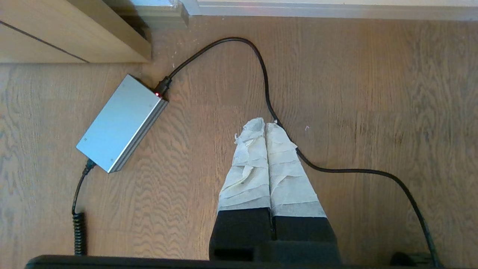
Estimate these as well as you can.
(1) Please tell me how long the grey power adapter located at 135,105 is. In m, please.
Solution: Estimated 0.205m.
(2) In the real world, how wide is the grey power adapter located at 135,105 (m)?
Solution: 0.108m wide.
